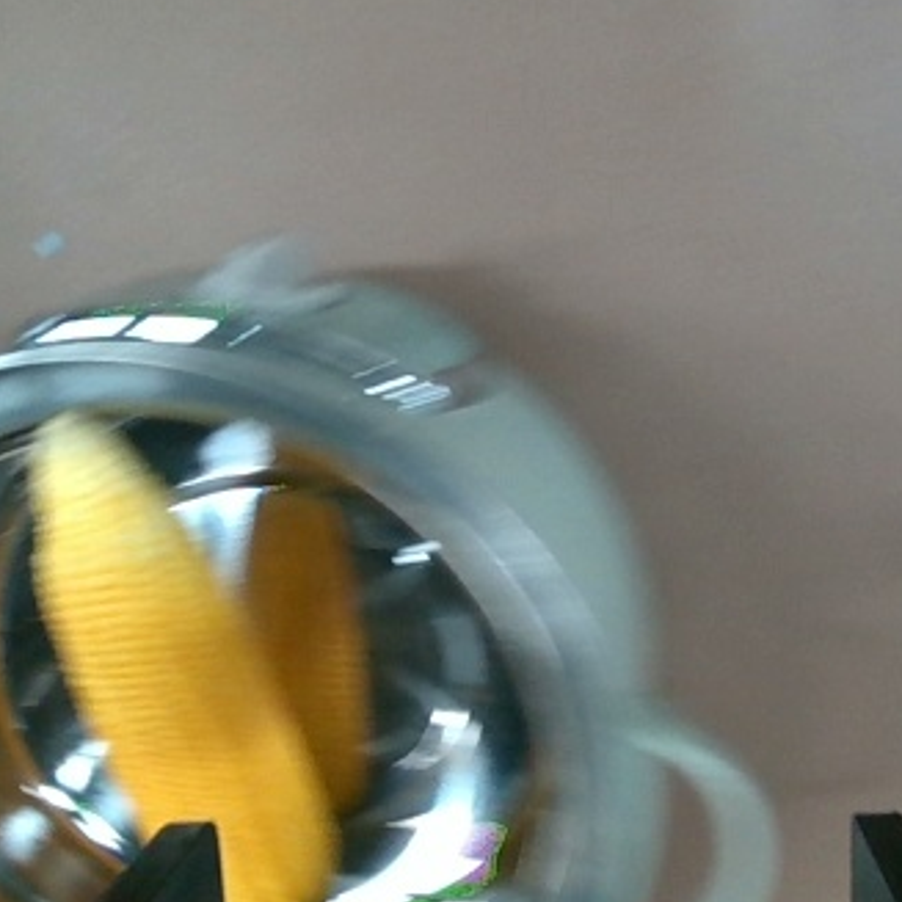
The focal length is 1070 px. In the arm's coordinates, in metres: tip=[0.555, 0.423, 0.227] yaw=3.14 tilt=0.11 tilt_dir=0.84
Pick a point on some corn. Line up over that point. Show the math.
Corn: at (304, 605)
Where the gripper would land: (623, 490)
Gap right in the image ~ -0.087 m
Gap up in the image ~ -0.012 m
Image right, in the arm's axes = (cos(yaw), sin(yaw)) = (cos(3.14), sin(3.14)) = (-1.000, 0.002)
Image up, in the arm's axes = (-sin(yaw), cos(yaw)) = (-0.002, -1.000)
Move = gap right * image right + gap up * image up = -0.087 * (-1.000, 0.002) + (-0.012) * (-0.002, -1.000) = (0.087, 0.012) m
New position = tip + move = (0.555, 0.423) + (0.087, 0.012) = (0.642, 0.435) m
Distance to move = sqrt(0.087**2 + 0.012**2) = 0.088 m
Lined up before the move (within 0.02 m)? 0.088 >= 0.02, so no
